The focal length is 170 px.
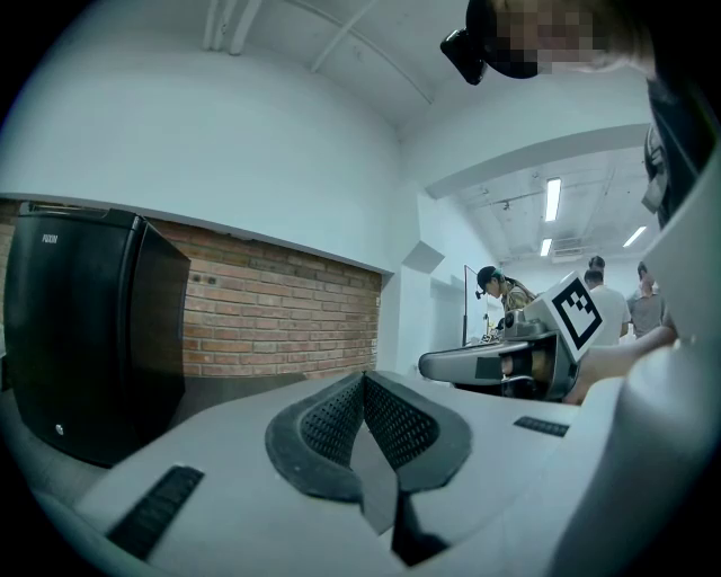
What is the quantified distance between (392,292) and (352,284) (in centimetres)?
30.6

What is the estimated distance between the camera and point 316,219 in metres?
0.845

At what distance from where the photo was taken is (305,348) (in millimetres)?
889

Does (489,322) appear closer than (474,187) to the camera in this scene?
No

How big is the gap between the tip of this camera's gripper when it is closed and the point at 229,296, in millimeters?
834

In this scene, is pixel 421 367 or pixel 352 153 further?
pixel 352 153

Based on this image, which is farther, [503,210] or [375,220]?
[503,210]

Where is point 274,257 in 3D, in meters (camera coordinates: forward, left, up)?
(0.821, 0.453, 0.159)

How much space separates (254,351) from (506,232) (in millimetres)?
4762

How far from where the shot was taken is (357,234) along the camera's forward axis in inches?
40.19

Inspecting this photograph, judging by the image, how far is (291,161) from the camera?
761mm

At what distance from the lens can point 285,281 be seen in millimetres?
852

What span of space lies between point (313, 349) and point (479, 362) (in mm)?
924

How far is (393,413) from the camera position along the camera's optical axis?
0.077 meters

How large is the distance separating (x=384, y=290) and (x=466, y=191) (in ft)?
7.998

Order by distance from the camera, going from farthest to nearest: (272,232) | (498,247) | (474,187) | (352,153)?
(498,247), (474,187), (352,153), (272,232)

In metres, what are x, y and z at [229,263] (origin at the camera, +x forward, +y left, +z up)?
(0.677, 0.620, 0.117)

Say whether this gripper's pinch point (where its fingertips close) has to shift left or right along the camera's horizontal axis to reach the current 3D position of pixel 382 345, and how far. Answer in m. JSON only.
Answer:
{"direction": "right", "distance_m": 0.145}

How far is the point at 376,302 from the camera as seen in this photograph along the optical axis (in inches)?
49.79

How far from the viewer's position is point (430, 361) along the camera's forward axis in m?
0.148

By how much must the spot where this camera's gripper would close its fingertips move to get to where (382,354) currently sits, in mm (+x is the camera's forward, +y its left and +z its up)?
(1074, -144, -430)

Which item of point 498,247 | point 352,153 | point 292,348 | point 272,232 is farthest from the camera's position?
point 498,247

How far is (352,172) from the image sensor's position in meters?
1.033

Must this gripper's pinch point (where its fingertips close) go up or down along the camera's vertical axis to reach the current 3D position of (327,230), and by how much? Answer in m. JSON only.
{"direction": "up", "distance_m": 0.366}

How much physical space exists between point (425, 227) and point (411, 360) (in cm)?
98.5

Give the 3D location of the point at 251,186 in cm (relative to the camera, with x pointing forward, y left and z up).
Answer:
(63.7, 50.7, 47.0)

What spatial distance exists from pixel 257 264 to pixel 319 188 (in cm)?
53.4
